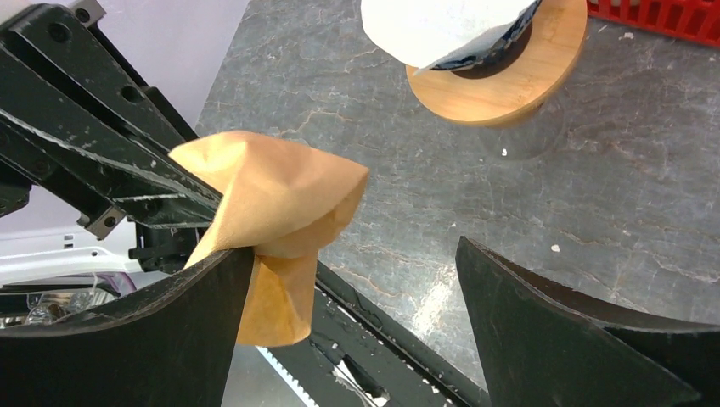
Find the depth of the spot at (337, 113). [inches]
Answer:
20in or so.
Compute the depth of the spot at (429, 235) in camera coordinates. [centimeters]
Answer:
Roughly 40cm from the viewpoint.
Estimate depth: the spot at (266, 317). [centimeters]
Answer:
16cm, roughly.
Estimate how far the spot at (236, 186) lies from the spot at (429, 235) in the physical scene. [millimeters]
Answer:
I'd say 304mm.
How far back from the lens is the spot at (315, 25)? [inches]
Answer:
Estimated at 22in.
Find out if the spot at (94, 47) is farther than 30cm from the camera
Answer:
No
